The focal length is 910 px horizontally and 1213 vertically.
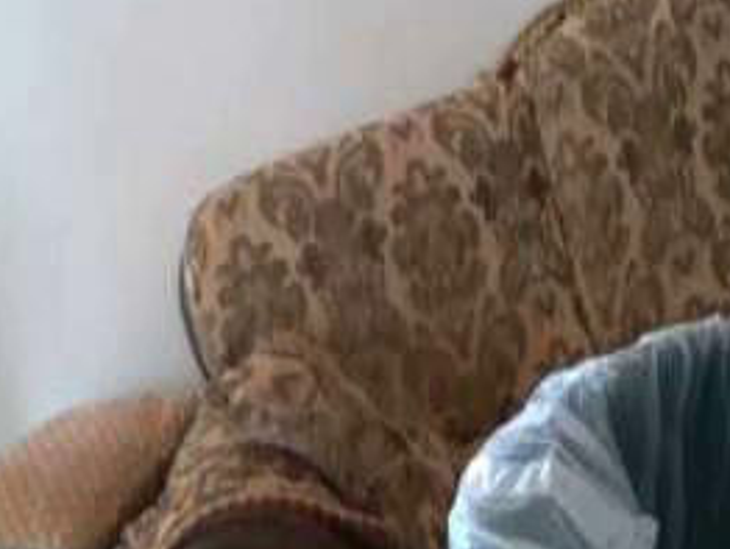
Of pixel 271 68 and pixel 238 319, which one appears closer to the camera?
pixel 238 319

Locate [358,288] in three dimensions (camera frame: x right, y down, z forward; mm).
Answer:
(-11, 24, 1799)

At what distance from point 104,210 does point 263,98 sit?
1.311 feet

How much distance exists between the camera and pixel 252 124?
208.2 centimetres

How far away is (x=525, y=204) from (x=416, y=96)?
1.303 feet

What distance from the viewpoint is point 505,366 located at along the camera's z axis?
180.1 centimetres

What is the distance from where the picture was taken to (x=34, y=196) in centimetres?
202.8

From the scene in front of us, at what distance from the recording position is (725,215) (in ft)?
6.11

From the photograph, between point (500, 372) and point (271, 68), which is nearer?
point (500, 372)

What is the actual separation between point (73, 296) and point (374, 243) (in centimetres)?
71.6

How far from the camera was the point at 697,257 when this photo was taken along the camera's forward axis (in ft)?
6.07

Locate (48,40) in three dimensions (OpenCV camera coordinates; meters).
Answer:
(-0.677, -0.371, 2.016)

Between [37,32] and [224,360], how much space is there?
0.70 meters

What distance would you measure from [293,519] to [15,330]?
1.06 metres

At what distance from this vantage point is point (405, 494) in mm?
1382

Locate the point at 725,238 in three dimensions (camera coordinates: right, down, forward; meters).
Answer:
(0.748, -0.054, 1.856)

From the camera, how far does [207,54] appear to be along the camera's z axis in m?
2.06

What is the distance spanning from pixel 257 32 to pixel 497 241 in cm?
66.1

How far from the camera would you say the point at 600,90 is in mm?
1885

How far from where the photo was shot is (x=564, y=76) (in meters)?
1.90
